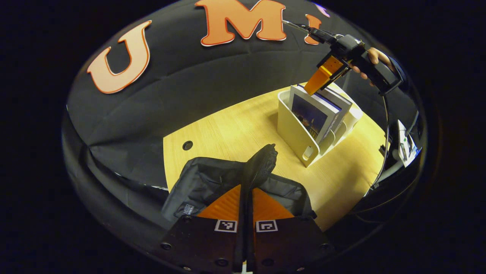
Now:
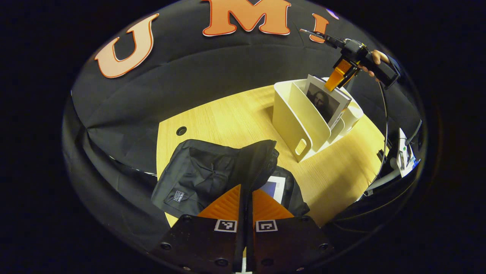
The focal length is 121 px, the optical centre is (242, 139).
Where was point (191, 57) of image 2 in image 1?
[191, 70]
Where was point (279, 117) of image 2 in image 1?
[284, 124]
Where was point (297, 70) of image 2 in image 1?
[294, 75]
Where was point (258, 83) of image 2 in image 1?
[258, 91]
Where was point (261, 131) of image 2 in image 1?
[267, 140]
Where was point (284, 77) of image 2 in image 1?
[283, 83]
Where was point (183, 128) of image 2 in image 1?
[189, 143]
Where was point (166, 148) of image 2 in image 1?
[174, 163]
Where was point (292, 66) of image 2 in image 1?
[290, 71]
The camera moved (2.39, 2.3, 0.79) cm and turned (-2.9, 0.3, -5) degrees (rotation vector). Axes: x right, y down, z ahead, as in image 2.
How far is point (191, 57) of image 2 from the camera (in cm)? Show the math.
Same point in image 1: (191, 70)
Lens distortion: too large to triangulate
Depth by eye ~ 30.7 cm
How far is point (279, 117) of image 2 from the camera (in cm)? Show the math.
Same point in image 1: (284, 124)
Lens distortion: small
Corrected for the turn = (284, 124) rotated by (2.9, -0.3, 5) degrees = (285, 122)
Disparity in x = 285 - 279 = 6 px, too small to triangulate
Depth by eye ~ 38.7 cm
